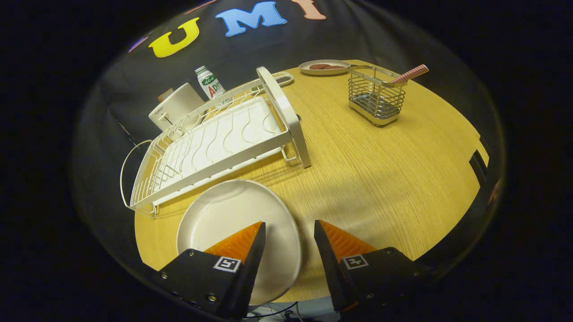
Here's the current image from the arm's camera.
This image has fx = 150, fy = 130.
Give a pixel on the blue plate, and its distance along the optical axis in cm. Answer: I can't answer that: there isn't a blue plate in the photo.
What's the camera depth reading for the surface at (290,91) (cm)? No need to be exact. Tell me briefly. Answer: That's 35 cm.
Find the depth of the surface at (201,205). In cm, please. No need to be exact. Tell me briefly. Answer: 18 cm, roughly.
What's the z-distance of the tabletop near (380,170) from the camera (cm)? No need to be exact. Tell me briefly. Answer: Looks like 16 cm.
